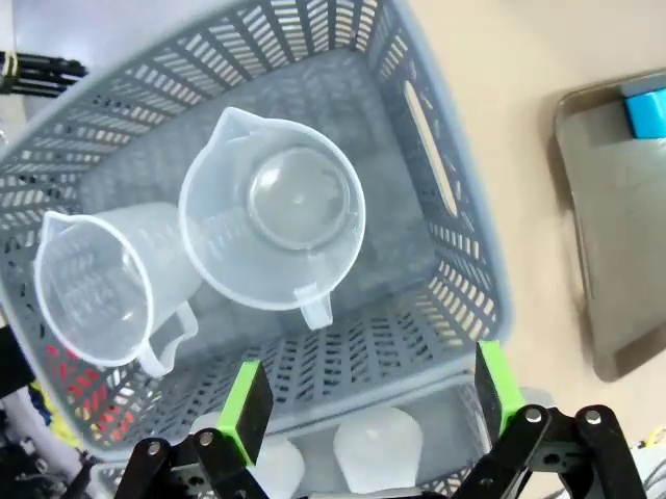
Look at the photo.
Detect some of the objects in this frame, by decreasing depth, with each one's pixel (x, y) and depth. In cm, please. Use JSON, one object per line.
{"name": "gray plastic basket", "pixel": [451, 418], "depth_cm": 33.7}
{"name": "gray plastic basket", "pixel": [427, 283], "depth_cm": 30.1}
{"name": "white plastic cup", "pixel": [272, 212], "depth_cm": 29.5}
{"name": "white plastic cup", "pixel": [376, 448], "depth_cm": 28.6}
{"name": "metal tray", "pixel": [617, 180], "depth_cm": 28.2}
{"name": "white plastic cup", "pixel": [105, 282], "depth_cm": 26.4}

